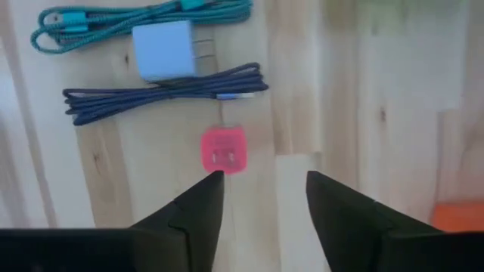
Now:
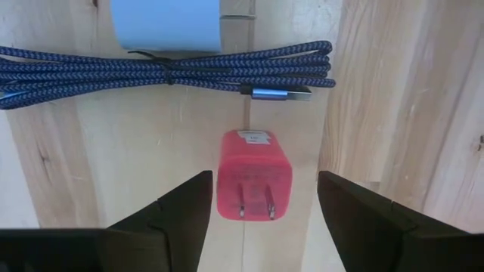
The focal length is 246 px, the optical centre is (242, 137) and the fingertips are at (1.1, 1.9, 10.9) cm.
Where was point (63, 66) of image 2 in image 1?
[109, 95]
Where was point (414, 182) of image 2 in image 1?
[345, 148]
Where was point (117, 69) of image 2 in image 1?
[140, 93]
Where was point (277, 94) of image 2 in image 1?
[231, 96]
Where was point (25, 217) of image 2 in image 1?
[82, 202]
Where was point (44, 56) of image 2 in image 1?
[97, 91]
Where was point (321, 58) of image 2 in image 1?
[255, 72]
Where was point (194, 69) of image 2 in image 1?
[183, 87]
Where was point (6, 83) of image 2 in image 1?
[76, 109]
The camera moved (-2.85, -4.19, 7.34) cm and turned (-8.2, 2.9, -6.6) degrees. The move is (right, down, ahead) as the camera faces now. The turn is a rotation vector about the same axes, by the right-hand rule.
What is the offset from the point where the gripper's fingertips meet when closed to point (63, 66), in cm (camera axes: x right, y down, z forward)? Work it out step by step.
Same point in image 1: (109, 95)
Lens distortion: small
With the camera's turn undone = (109, 95) rotated by (8.2, -2.9, 6.6) degrees = (95, 39)
Disparity in x = 95 - 63 = 32 px
Pixels from centre = 95 - 242 = -147 px
Depth = (focal length * move right - pixels from centre * move ahead) / disparity = (246 * (-2.85) - (-147) * 7.34) / 32 = (-701.1 - (-1078.98)) / 32 = 377.88 / 32 = 11.8 cm
Right of the camera = (x - centre x) * depth / focal length = (63 - 242) * 11.8 / 246 = -8.6 cm
Down from the camera = (y - centre y) * depth / focal length = (66 - 137) * 11.8 / 246 = -3.4 cm
Offset = (right, down, depth) - fingertips = (-8.6, -3.4, 11.8) - (1.1, 1.9, 10.9) = (-9.7, -5.3, 0.9) cm
Between the fingers? no
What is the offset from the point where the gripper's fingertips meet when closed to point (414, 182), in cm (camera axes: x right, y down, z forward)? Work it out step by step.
Same point in image 1: (345, 148)
Lens distortion: small
With the camera's turn undone = (345, 148) rotated by (8.2, -2.9, 6.6) degrees = (331, 124)
Disparity in x = 331 - 414 = -83 px
Pixels from centre = 331 - 242 = 89 px
Depth = (focal length * move right - pixels from centre * move ahead) / disparity = (246 * (-2.85) - 89 * 7.34) / (-83) = (-701.1 - 653.26) / (-83) = -1354.36 / (-83) = 16.3 cm
Right of the camera ~ 11.6 cm
Down from the camera ~ 3.0 cm
Offset = (right, down, depth) - fingertips = (11.6, 3.0, 16.3) - (1.1, 1.9, 10.9) = (10.5, 1.1, 5.4) cm
Between the fingers? no
